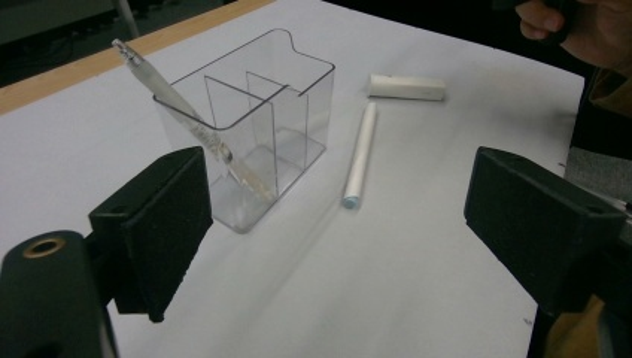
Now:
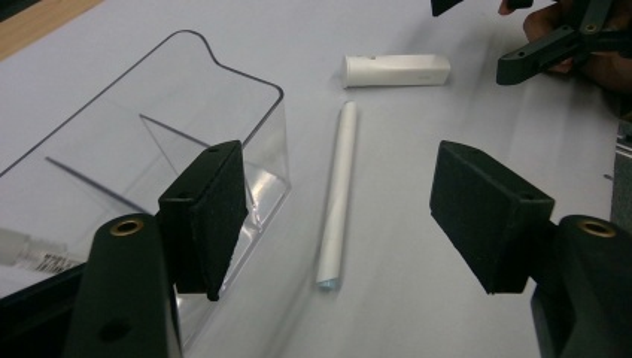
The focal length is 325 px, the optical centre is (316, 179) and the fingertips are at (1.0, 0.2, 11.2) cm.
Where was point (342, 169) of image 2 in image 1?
[365, 139]
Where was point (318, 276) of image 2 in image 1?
[345, 195]
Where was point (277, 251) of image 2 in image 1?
[316, 183]
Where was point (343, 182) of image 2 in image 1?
[365, 146]
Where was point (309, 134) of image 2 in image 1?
[341, 121]
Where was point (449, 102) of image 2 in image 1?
[445, 112]
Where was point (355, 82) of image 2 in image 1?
[376, 93]
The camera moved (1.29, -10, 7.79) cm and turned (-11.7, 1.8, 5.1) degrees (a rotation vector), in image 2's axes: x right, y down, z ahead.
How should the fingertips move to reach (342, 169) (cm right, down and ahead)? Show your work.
Same point in image 1: (365, 139)
Lens distortion: small
Corrected for the turn = (365, 139) rotated by (11.7, -1.8, -5.1) degrees = (350, 65)
Shift in y = 65 - 169 = -104 px
Pixels from centre = 65 - 179 = -114 px
Depth = (focal length × move down - pixels from centre × move ahead) / shift = (325 × (-10) - (-114) × 7.79) / (-104) = (-3250 - (-888.06)) / (-104) = -2361.94 / (-104) = 22.7 cm
Right of the camera = (x - centre x) × depth / focal length = (342 - 316) × 22.7 / 325 = 1.8 cm
Down from the camera = (y - centre y) × depth / focal length = (169 - 179) × 22.7 / 325 = -0.7 cm
From the fingertips = (right, down, depth) - fingertips = (1.8, -0.7, 22.7) - (1.0, 0.2, 11.2) = (0.8, -0.9, 11.5) cm
Is that point where the fingertips would close? no
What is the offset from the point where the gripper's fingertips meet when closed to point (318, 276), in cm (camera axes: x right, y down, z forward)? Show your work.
Same point in image 1: (345, 195)
Lens distortion: small
Corrected for the turn = (345, 195) rotated by (11.7, -1.8, -5.1) degrees = (333, 126)
Shift in y = 126 - 276 = -150 px
Pixels from centre = 126 - 179 = -53 px
Depth = (focal length × move down - pixels from centre × move ahead) / shift = (325 × (-10) - (-53) × 7.79) / (-150) = (-3250 - (-412.87)) / (-150) = -2837.13 / (-150) = 18.9 cm
Right of the camera = (x - centre x) × depth / focal length = (318 - 316) × 18.9 / 325 = 0.1 cm
Down from the camera = (y - centre y) × depth / focal length = (276 - 179) × 18.9 / 325 = 5.6 cm
From the fingertips = (right, down, depth) - fingertips = (0.1, 5.6, 18.9) - (1.0, 0.2, 11.2) = (-0.9, 5.4, 7.7) cm
Is that point where the fingertips would close? no
